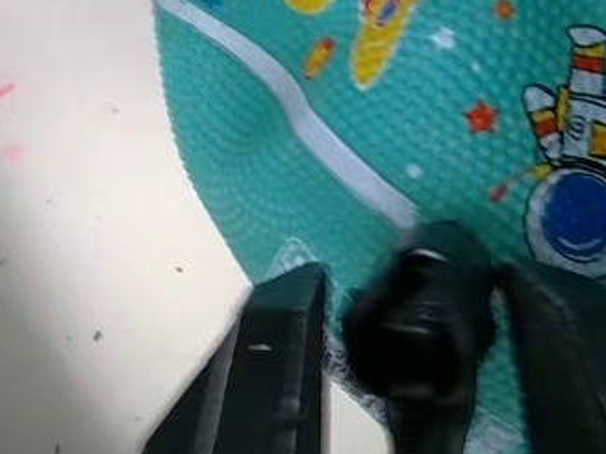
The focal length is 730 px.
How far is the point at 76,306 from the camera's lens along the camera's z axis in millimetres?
220

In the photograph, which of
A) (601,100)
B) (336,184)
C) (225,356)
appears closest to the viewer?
(225,356)

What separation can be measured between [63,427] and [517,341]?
0.511 feet

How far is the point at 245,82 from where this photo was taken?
0.458 ft

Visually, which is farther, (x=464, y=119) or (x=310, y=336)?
(x=464, y=119)

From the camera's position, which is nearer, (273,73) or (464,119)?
(464,119)

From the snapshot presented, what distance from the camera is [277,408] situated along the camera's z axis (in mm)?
69

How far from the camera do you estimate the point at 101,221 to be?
0.746 ft

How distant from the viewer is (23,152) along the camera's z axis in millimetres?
237

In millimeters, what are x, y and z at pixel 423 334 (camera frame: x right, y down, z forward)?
(15, 13, 88)

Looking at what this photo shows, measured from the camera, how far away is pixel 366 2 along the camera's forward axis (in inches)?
4.79

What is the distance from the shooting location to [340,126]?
0.124m

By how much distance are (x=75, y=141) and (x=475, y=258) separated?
0.170 meters

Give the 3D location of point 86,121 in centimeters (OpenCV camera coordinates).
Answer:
(-7.0, -3.4, 23.8)

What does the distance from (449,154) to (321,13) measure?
0.122ft

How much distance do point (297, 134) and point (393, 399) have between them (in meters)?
0.057

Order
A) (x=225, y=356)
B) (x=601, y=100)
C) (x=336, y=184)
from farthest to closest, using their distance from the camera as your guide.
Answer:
(x=336, y=184)
(x=601, y=100)
(x=225, y=356)

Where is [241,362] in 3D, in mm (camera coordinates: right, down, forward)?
(-6, 14, 76)

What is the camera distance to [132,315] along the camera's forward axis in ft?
0.713

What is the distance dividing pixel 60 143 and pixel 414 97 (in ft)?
0.511

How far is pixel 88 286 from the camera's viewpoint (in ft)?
0.727

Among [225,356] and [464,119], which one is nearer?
[225,356]

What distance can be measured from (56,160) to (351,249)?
142 mm
